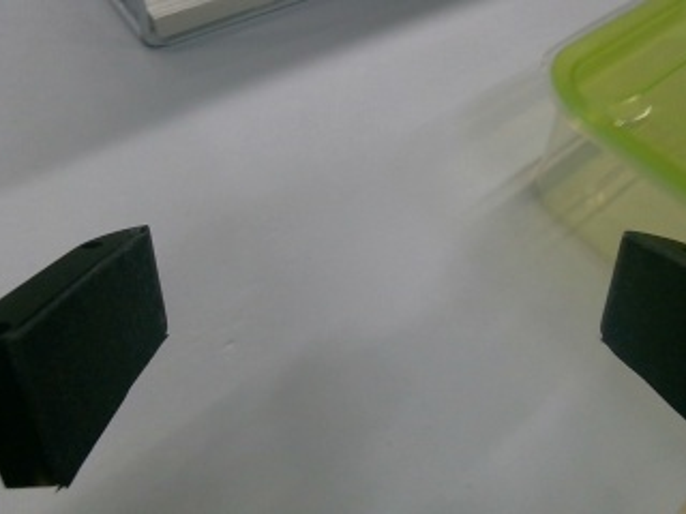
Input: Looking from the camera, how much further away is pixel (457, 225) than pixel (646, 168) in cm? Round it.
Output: 3
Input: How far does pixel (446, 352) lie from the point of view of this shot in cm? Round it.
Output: 14
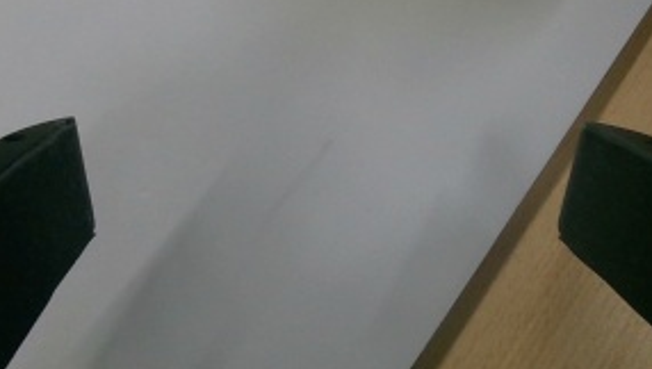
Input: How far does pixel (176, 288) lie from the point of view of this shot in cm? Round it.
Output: 11
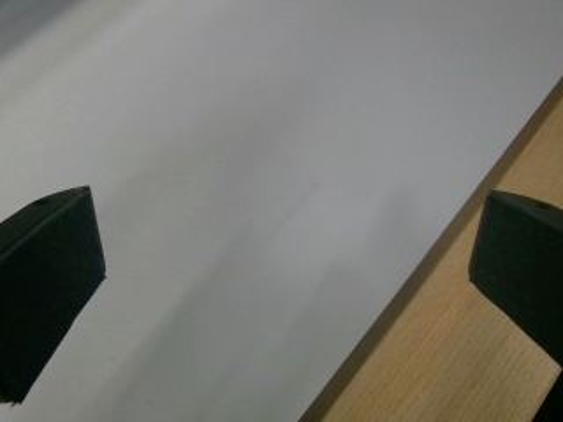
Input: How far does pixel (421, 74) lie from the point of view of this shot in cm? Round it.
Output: 17
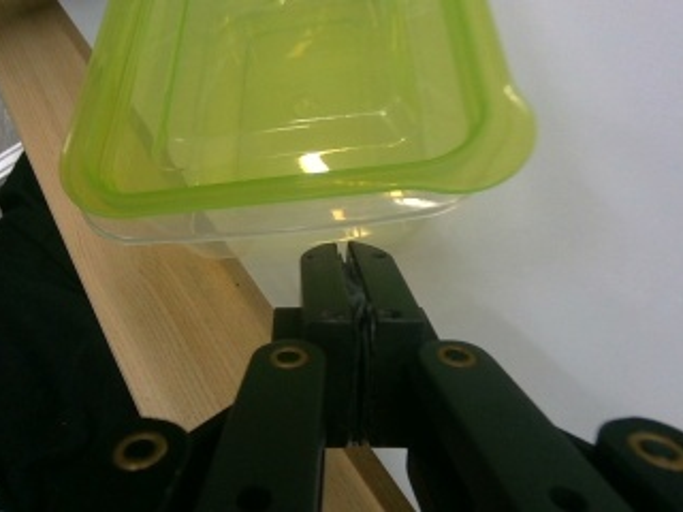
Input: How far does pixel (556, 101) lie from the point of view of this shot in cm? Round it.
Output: 17
